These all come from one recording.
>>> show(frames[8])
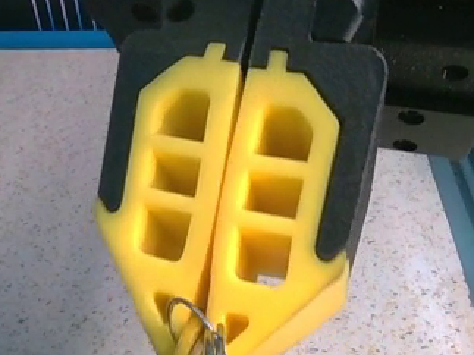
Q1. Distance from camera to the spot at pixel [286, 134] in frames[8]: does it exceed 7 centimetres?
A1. Yes

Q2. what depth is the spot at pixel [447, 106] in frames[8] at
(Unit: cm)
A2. 14.5 centimetres

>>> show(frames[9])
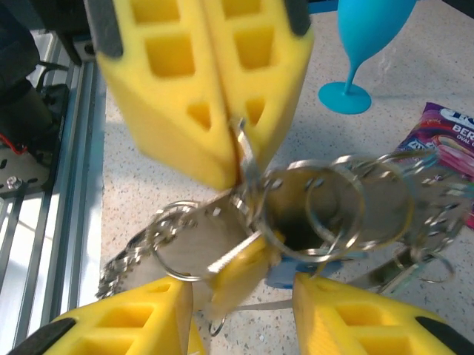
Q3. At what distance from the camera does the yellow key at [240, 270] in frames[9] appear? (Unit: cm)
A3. 7.6 centimetres

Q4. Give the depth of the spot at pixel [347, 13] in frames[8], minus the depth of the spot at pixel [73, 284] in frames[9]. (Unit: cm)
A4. -15.2 centimetres

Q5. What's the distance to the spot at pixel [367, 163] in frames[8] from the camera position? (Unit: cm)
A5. 10.5 centimetres

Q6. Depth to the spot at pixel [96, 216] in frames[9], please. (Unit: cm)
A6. 30.2 centimetres

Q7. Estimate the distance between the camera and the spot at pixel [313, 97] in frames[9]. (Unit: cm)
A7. 42.0 centimetres

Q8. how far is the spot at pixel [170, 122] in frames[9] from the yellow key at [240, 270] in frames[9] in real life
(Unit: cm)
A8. 4.2 centimetres

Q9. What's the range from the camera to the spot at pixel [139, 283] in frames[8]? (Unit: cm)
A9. 11.1 centimetres

